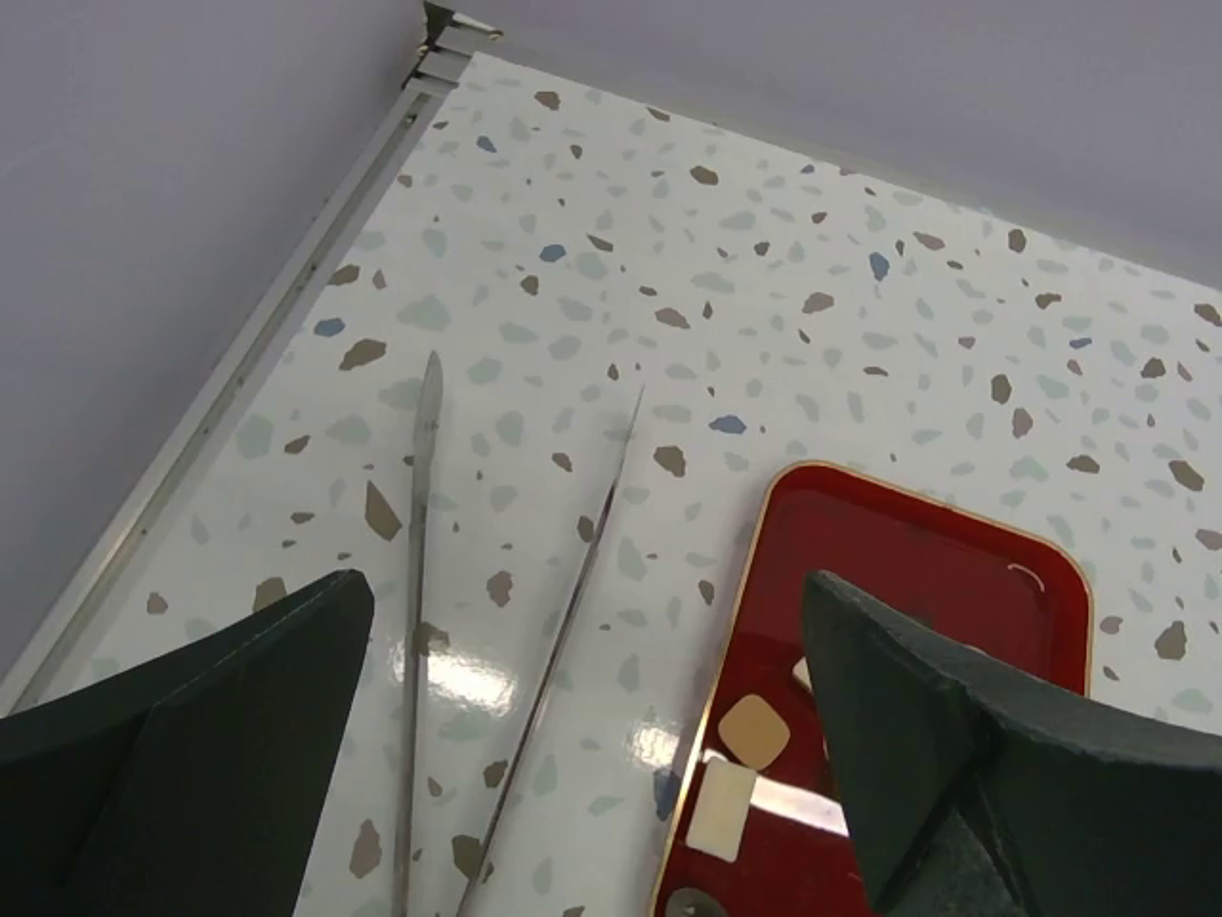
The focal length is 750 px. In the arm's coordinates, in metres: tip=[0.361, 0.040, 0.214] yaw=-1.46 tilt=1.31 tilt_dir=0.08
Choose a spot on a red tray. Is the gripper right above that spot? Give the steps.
Red tray: at (986, 583)
Going straight down, the gripper lands at: (558, 723)
Error right in the image ≈ 0.213 m
Error up in the image ≈ 0.068 m
Image right, in the arm's axes = (cos(yaw), sin(yaw)) = (cos(-1.46), sin(-1.46)) = (0.111, -0.994)
Image up, in the arm's axes = (-sin(yaw), cos(yaw)) = (0.994, 0.111)
Move = error right * image right + error up * image up = 0.213 * (0.111, -0.994) + 0.068 * (0.994, 0.111) = (0.091, -0.204) m
New position = tip + move = (0.361, 0.040) + (0.091, -0.204) = (0.452, -0.164) m
Length of the move = sqrt(0.091^2 + (-0.204)^2) = 0.223 m
Lined up (within 0.02 m)? 0.223 >= 0.02, so no
